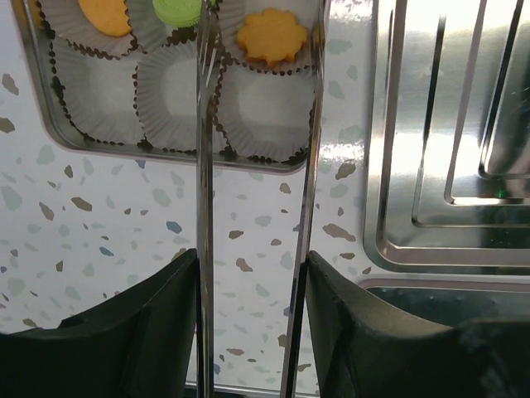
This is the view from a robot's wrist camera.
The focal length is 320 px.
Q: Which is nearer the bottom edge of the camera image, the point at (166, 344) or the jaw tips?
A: the point at (166, 344)
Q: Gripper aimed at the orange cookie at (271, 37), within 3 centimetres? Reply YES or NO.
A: NO
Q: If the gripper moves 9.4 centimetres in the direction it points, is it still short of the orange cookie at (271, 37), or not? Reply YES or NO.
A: YES
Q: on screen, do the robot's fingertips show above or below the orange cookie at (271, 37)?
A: below
